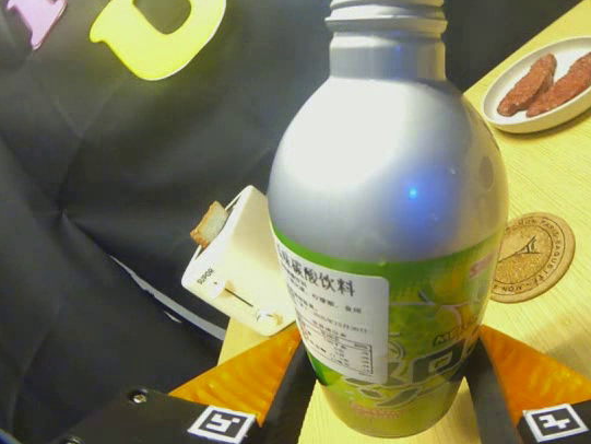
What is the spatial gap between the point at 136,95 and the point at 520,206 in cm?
71.5

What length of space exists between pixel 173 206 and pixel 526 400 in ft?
2.537

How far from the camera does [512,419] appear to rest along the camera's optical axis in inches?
2.69

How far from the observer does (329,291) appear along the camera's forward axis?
0.277 ft

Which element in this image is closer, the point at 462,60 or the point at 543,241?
the point at 543,241

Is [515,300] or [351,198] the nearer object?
[351,198]

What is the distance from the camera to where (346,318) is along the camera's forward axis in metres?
0.088

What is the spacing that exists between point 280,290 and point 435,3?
38.6 cm

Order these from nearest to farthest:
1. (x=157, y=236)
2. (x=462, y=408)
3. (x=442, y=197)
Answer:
(x=442, y=197), (x=462, y=408), (x=157, y=236)

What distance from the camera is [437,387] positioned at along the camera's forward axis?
108 mm

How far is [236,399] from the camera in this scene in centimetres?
9.8

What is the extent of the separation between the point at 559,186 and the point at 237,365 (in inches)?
12.42

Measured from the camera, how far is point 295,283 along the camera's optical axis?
9.5 centimetres

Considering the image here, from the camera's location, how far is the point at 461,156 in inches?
2.63

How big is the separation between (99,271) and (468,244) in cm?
88.8

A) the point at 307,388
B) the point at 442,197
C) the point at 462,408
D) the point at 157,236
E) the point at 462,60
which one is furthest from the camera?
the point at 157,236

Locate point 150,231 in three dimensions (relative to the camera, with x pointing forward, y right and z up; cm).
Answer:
(80.3, -34.9, -3.2)

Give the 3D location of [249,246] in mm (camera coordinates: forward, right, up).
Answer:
(404, -53, -32)

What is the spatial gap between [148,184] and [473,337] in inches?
29.96

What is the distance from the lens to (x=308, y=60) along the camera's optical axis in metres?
0.595

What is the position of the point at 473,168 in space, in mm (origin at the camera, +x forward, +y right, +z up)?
(68, 37, 13)

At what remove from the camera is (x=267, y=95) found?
63.5cm

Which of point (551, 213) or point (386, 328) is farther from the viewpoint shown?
point (551, 213)
